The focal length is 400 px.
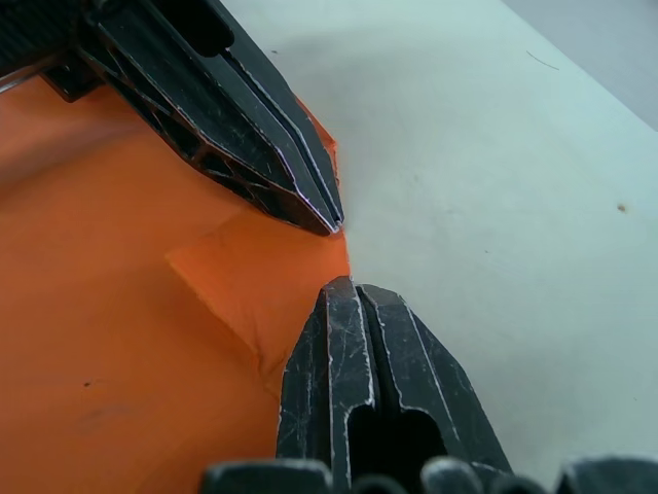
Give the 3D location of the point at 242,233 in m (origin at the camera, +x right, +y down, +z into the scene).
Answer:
(-0.024, -0.003, 0.112)

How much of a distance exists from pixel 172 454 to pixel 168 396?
11 millimetres

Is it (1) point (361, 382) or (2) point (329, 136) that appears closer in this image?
(1) point (361, 382)

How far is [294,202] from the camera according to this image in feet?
0.34

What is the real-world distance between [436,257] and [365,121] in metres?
0.06

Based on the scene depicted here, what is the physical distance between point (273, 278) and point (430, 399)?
54 mm

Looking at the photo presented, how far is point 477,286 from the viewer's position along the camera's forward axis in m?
0.11

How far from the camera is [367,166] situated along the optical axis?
13.0 centimetres

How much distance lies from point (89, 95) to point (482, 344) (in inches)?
5.18

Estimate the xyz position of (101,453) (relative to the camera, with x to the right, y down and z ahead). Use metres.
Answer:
(-0.045, 0.042, 0.079)

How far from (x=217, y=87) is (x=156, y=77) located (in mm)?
14

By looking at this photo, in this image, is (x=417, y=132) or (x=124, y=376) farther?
(x=417, y=132)

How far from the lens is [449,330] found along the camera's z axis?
105mm

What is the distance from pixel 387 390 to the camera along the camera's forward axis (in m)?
0.06

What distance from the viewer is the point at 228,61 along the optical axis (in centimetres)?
9.6

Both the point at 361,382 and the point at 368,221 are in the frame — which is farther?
the point at 368,221

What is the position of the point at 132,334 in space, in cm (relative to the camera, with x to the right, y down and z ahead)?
(-4.5, 2.1, 9.1)

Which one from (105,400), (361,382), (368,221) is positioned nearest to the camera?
(361,382)

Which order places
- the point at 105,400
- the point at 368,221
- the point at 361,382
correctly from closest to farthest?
the point at 361,382 → the point at 105,400 → the point at 368,221

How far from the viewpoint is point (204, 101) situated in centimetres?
9.5

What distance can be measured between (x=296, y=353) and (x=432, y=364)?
23mm

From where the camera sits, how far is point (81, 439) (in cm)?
8.1

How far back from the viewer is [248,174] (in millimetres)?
101
